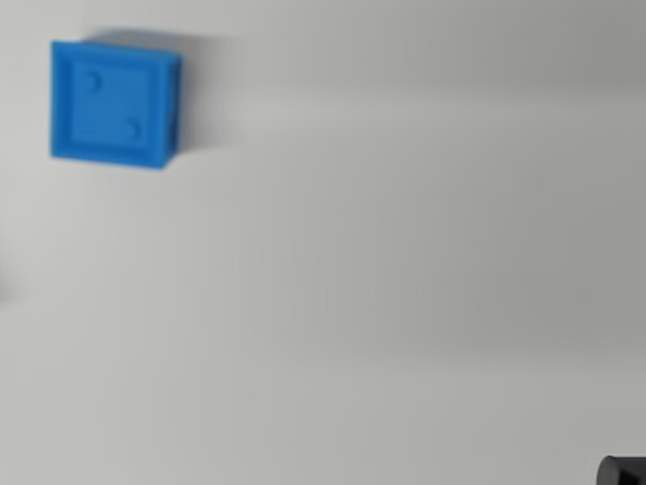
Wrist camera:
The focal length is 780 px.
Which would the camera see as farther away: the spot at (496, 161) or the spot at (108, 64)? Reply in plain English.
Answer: It's the spot at (496, 161).
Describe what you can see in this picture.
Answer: A blue block with two small round bumps on its face sits at the upper left of a plain pale surface, with part of a dark object showing in the bottom right corner.
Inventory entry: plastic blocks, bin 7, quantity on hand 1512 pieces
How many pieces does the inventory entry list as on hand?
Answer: The entry lists 1512 pieces on hand.
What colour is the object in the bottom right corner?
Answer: Black or very dark grey
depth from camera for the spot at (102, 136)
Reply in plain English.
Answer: The camera is 37.3cm from the spot at (102, 136).
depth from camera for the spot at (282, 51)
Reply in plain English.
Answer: Approximately 41.5cm.
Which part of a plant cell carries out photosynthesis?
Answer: The chloroplast
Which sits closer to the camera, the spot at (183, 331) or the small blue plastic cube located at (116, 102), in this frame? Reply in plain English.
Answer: The small blue plastic cube located at (116, 102) sits closer.
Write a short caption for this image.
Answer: A lone blue block on a plain, pale surface.
